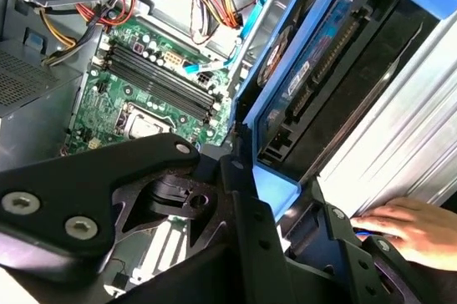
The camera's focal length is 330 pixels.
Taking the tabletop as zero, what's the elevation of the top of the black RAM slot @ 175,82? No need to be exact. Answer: 19 millimetres.
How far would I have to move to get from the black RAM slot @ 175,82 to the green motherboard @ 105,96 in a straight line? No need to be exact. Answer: 95 millimetres.
